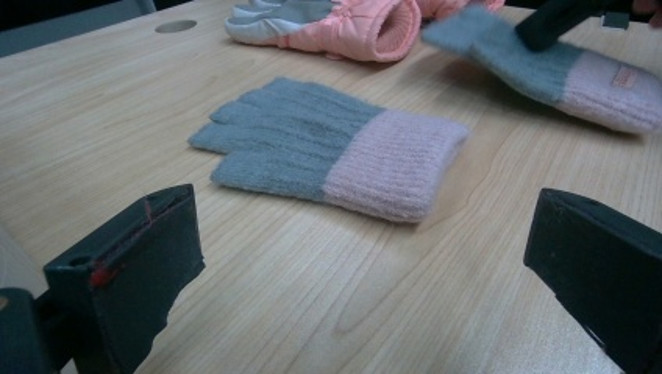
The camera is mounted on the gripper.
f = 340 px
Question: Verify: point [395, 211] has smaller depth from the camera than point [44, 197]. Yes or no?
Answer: yes

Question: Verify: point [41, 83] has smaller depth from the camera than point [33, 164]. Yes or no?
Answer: no

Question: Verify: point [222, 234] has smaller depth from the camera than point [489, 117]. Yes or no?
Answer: yes

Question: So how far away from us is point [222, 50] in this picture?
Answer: about 34.4 centimeters

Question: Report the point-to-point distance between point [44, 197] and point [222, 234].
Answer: about 11.5 centimeters

